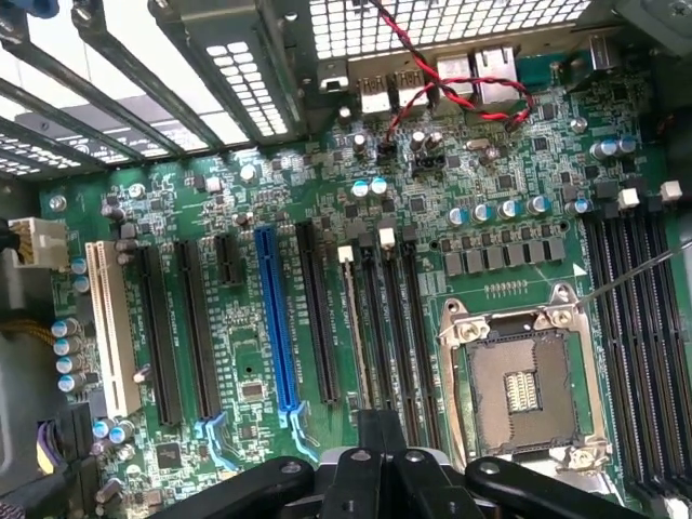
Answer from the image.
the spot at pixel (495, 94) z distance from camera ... 7.4 inches
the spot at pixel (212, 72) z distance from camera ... 5.4 inches
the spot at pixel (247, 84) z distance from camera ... 5.9 inches
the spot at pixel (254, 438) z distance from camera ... 8.5 inches
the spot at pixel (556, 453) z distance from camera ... 8.3 inches
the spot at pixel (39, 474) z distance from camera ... 7.6 inches
